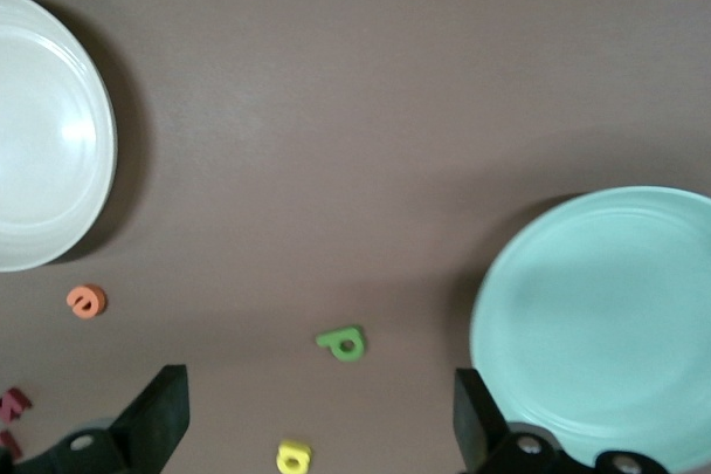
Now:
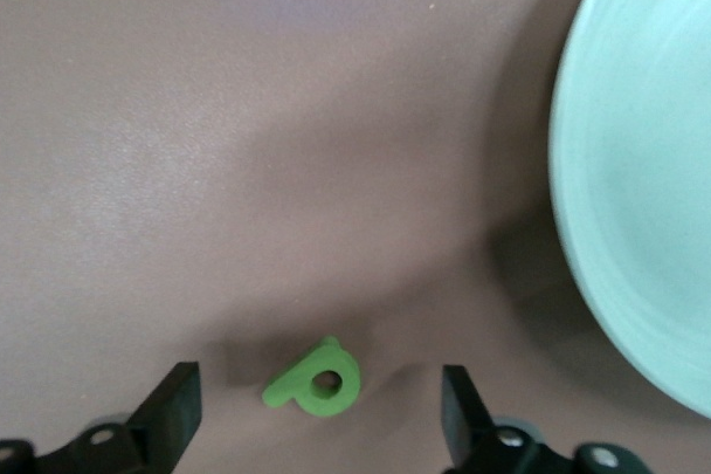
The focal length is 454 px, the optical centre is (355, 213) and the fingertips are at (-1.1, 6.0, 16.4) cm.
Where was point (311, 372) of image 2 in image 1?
[341, 338]
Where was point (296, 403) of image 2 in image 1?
[330, 349]
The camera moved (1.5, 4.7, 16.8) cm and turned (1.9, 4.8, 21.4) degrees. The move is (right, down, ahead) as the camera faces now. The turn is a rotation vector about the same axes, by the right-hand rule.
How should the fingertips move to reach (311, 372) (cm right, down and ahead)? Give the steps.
Same point in image 1: (341, 338)
Lens distortion: small
Corrected for the turn = (341, 338) rotated by (-1.9, -4.8, -21.4) degrees = (353, 358)
Parallax in x = 353 − 311 = 42 px
Pixels from centre = 353 − 355 = -2 px
Depth = (focal length × move right − pixels from centre × move ahead) / parallax = (454 × 1.5 − (-2) × 16.8) / 42 = (681 − (-33.6)) / 42 = 714.6 / 42 = 17.0 cm
Right of the camera = (x − centre x) × depth / focal length = (311 − 355) × 17.0 / 454 = -1.6 cm
Down from the camera = (y − centre y) × depth / focal length = (372 − 213) × 17.0 / 454 = 6.0 cm
From the fingertips = (right, down, depth) − fingertips = (-1.6, 6.0, 17.0) − (-1.1, 6.0, 16.4) = (-0.5, 0.0, 0.6) cm
Would closing now pinch that exact spot? maybe
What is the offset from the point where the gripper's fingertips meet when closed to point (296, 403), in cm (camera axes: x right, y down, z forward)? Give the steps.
Same point in image 1: (330, 349)
Lens distortion: small
Corrected for the turn = (330, 349) rotated by (-1.9, -4.8, -21.4) degrees = (347, 373)
Parallax in x = 347 − 296 = 51 px
Pixels from centre = 347 − 355 = -8 px
Depth = (focal length × move right − pixels from centre × move ahead) / parallax = (454 × 1.5 − (-8) × 16.8) / 51 = (681 − (-134.4)) / 51 = 815.4 / 51 = 16.0 cm
Right of the camera = (x − centre x) × depth / focal length = (296 − 355) × 16.0 / 454 = -2.1 cm
Down from the camera = (y − centre y) × depth / focal length = (403 − 213) × 16.0 / 454 = 6.7 cm
From the fingertips = (right, down, depth) − fingertips = (-2.1, 6.7, 16.0) − (-1.1, 6.0, 16.4) = (-1.0, 0.7, -0.4) cm
Would closing now pinch that exact spot? yes
